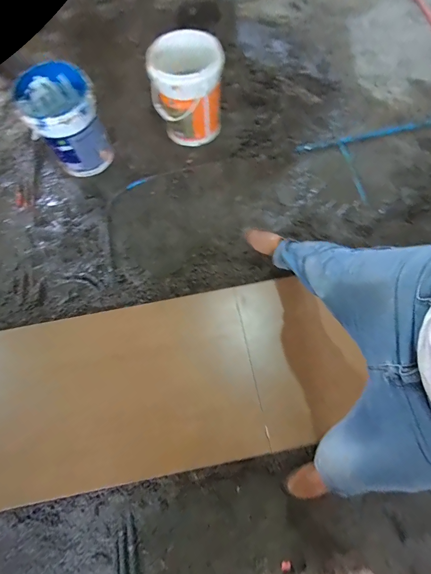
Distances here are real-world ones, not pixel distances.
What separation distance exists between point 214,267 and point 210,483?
76.9cm

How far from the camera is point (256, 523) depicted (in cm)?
100.3

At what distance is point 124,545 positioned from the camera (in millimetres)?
963

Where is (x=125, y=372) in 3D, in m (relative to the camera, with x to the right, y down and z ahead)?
(-0.370, 0.350, 1.248)

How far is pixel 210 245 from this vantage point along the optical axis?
1378 mm

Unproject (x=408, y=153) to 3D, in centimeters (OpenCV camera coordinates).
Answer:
(92.1, -63.9, 145.8)

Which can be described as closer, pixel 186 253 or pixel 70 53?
pixel 186 253

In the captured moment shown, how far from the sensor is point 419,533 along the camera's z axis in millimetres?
967

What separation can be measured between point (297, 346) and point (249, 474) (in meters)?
0.470

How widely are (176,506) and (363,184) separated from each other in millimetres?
1540

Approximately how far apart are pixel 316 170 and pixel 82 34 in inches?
65.33

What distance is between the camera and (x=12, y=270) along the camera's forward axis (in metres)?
1.336

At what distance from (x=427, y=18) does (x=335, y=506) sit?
8.123ft

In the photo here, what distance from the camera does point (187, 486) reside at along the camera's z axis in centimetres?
103.1

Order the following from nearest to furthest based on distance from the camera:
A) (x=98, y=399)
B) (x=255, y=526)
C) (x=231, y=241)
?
(x=255, y=526), (x=98, y=399), (x=231, y=241)

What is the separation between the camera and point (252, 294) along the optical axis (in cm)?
120.1

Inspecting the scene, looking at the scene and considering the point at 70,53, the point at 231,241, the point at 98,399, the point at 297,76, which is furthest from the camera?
the point at 70,53

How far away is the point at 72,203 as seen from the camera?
1.431m

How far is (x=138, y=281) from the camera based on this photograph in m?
1.268

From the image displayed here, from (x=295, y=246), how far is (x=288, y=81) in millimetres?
1098

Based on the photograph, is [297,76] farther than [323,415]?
Yes

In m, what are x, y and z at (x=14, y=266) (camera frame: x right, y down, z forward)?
(-0.882, -0.088, 1.338)

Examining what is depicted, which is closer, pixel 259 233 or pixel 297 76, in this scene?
pixel 259 233
